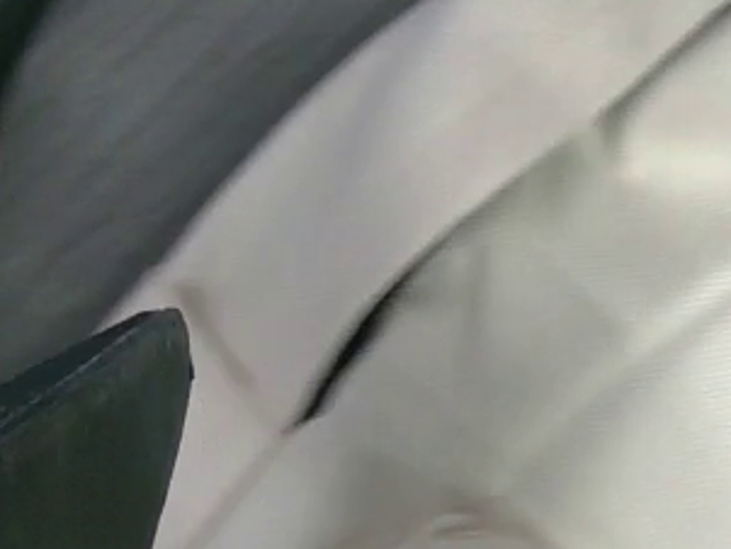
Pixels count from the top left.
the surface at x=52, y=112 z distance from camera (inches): 10
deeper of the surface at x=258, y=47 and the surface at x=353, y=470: surface at x=258, y=47
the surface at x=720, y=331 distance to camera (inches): 8
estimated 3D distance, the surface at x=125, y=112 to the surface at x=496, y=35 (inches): 4
